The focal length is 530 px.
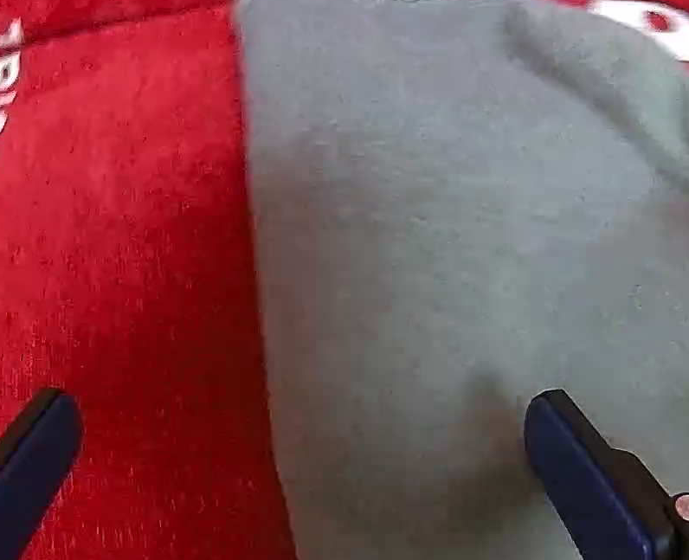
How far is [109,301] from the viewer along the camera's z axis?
0.632 ft

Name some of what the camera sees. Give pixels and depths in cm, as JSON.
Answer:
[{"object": "small grey fleece garment", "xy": [512, 272], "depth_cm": 15.7}]

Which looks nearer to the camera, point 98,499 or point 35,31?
point 98,499

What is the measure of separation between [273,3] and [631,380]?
21.9 cm

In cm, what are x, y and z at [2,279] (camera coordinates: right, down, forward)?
(-14.6, 0.2, 19.6)

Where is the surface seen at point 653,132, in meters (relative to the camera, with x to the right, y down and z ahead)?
(0.127, -0.056, 0.185)

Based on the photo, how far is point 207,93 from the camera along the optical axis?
255mm

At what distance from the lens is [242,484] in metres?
0.160

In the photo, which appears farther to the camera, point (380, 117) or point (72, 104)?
point (72, 104)

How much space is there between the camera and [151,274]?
0.199 meters

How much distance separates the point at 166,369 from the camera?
0.179 metres

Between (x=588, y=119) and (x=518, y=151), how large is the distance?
0.133 feet

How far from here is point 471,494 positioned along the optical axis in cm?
12.7

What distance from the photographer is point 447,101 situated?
191mm

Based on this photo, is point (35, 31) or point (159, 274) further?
point (35, 31)

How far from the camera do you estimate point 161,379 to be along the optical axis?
178 millimetres

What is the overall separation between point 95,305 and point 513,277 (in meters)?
0.152

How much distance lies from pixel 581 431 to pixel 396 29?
0.187 meters
